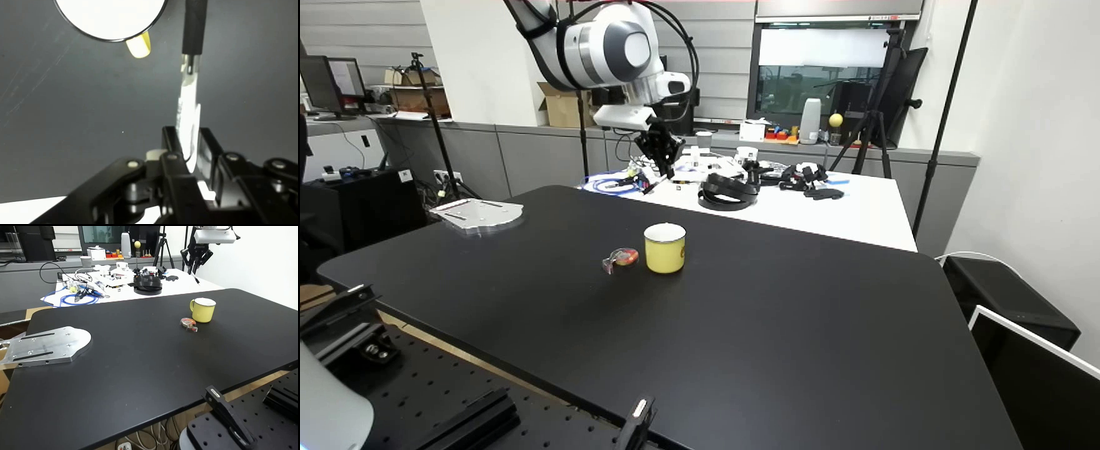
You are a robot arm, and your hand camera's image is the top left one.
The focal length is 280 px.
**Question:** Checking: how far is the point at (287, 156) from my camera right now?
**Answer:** Approx. 0.443m

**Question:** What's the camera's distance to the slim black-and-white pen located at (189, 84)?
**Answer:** Approx. 0.155m

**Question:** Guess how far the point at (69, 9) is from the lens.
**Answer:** Approx. 0.226m

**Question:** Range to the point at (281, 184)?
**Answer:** Approx. 0.116m

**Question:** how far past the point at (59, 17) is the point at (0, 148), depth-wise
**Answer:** Approx. 0.114m

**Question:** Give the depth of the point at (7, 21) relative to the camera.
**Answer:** Approx. 0.314m

